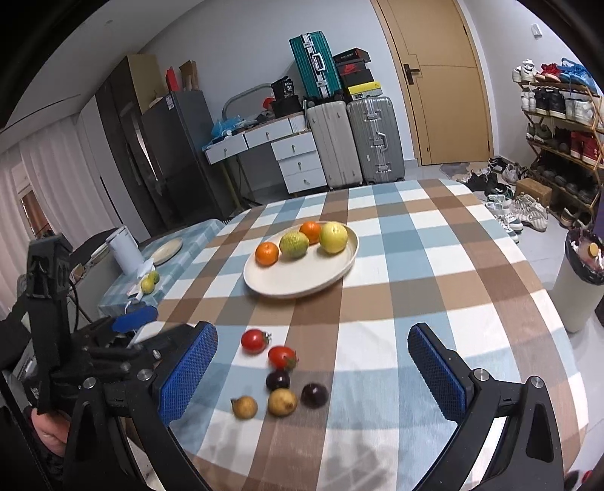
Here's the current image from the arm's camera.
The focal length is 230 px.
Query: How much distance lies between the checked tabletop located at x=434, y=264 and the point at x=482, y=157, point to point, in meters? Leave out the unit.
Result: 2.504
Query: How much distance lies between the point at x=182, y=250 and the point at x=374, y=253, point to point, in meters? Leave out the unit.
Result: 0.848
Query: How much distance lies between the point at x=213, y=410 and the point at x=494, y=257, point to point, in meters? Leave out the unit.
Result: 0.432
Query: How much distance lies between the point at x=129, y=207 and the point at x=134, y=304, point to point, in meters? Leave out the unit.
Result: 2.656
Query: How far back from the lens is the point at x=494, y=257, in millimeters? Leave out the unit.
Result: 272
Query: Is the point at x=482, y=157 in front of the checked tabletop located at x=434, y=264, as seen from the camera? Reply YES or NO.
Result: NO.
